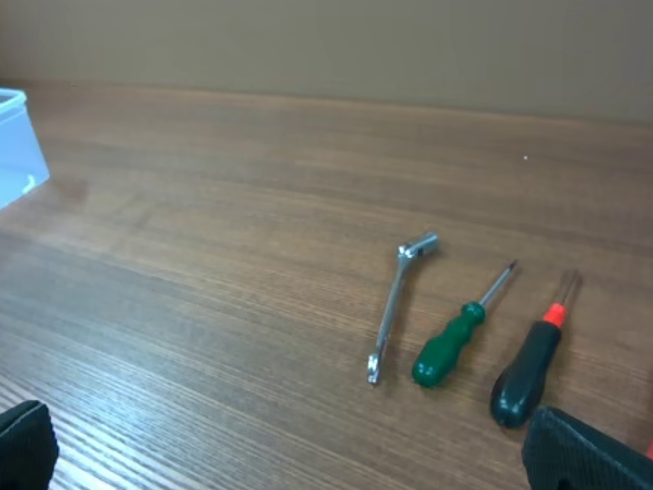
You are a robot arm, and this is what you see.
In terms of distance to the camera, which is greater: point (352, 189) or point (23, 456)? Return JSON.
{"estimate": "point (352, 189)"}
Where along the depth axis is point (307, 158), counting from the camera in meters? Return JSON.
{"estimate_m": 0.532}
What's the straight distance from point (18, 170) over to point (307, 158) in meters? Return JSON.
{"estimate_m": 0.313}
